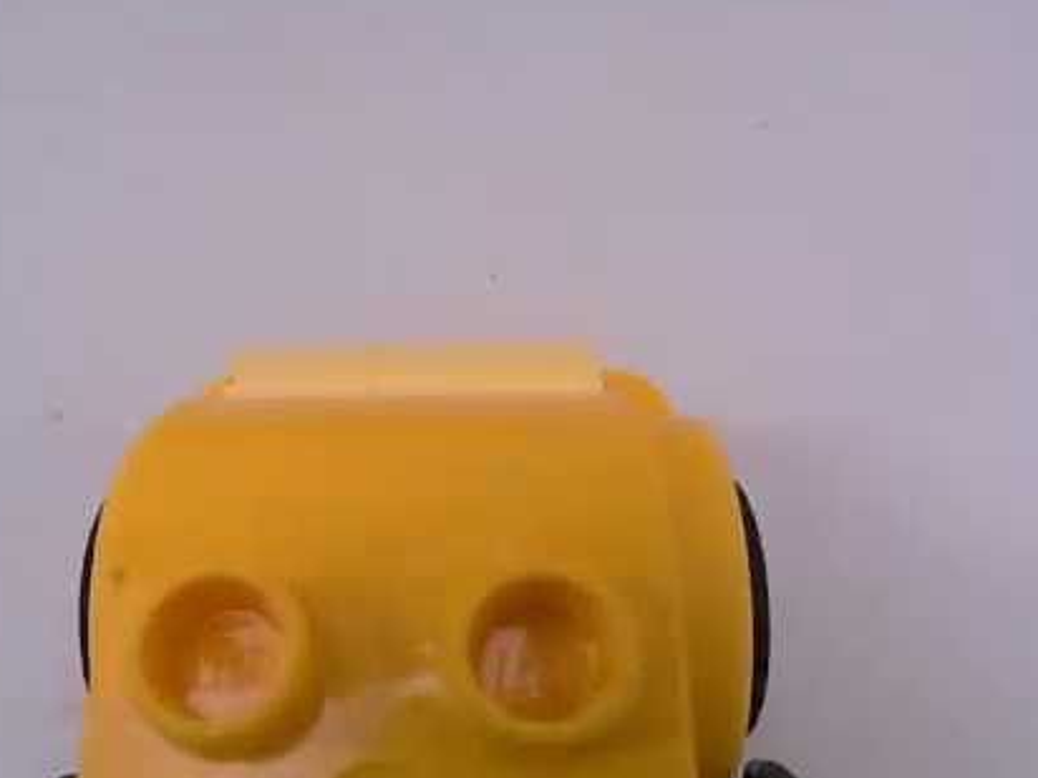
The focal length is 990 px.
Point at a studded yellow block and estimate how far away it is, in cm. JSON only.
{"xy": [424, 613], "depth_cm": 6.5}
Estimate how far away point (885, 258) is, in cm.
13.2
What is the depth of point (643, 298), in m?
0.131
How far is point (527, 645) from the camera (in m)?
0.066
